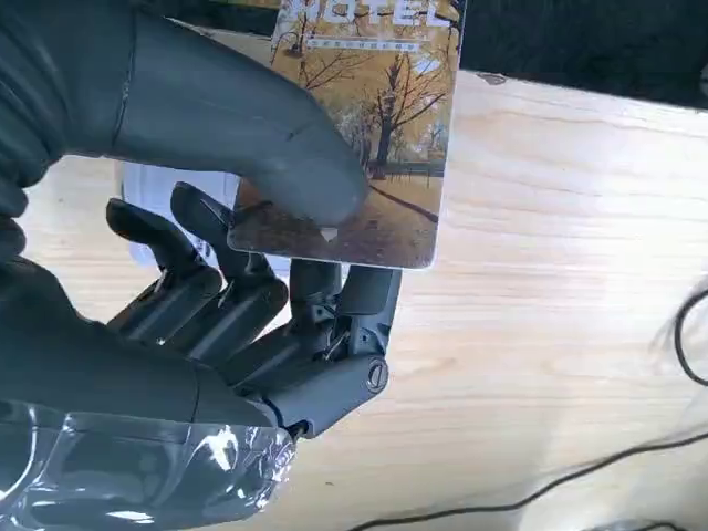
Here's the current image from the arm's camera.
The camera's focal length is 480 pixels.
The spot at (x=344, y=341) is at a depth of 12.7 cm.
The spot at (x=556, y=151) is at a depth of 25.0 cm.
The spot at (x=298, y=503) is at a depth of 36.1 cm.
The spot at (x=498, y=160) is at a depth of 24.4 cm.
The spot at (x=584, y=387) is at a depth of 36.8 cm.
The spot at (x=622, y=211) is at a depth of 28.2 cm.
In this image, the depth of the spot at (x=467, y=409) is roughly 35.0 cm.
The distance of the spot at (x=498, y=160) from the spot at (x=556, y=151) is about 3.3 cm.
